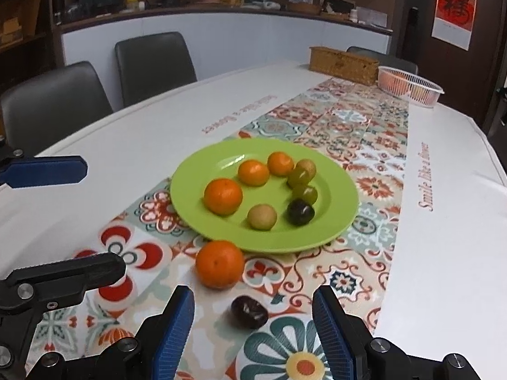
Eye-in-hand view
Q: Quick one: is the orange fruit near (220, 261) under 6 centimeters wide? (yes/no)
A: Yes
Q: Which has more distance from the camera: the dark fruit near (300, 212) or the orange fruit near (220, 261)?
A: The dark fruit
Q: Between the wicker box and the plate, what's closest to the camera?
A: The plate
